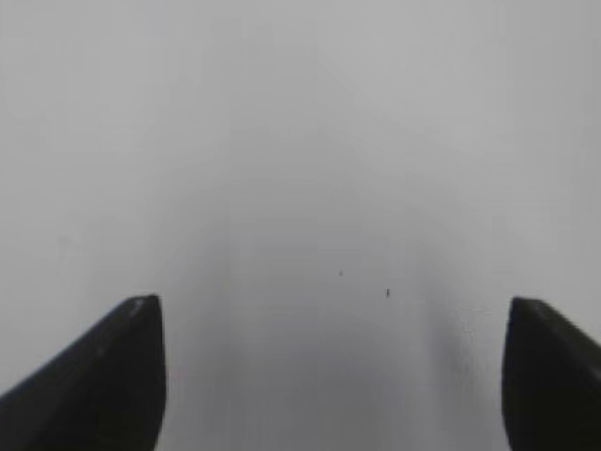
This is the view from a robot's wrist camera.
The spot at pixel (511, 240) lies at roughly 19 cm from the camera.
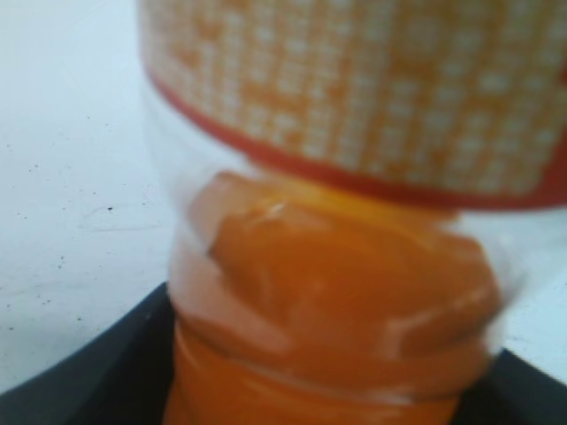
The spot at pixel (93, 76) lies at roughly 23 cm from the camera.
